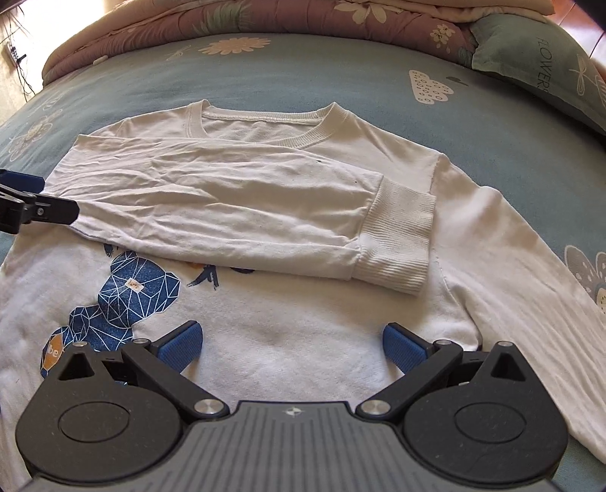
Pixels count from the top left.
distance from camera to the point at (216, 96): 30.8 cm
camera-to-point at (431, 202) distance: 18.7 cm
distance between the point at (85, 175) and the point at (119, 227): 12.2 cm
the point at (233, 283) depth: 16.6 cm
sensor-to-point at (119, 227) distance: 19.6 cm
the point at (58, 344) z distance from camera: 14.3 cm
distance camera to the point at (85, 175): 24.0 cm
